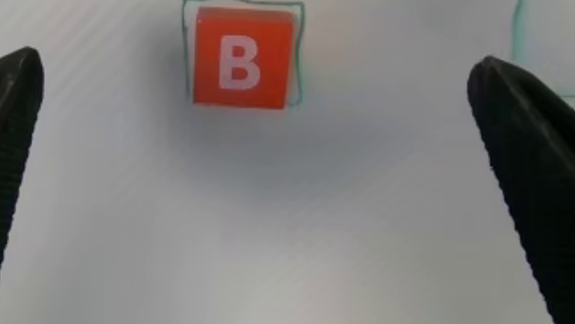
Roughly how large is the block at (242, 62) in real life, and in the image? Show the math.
Physical size ≈ 3.1 cm
Edge pixels: (240, 107), (245, 10)
Apparent size = √((245 - 240)² + (107 - 10)²) = 97 px
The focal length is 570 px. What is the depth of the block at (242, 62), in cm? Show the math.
Depth = focal length · physical size / apparent size = 570 · 3.1 / 97 = 18.2 cm
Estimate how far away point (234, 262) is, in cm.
22.3
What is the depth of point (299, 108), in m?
0.199
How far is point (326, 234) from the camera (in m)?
0.217
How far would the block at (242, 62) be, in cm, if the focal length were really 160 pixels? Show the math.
Depth = focal length · physical size / apparent size = 160 · 3.1 / 97 = 5.1 cm
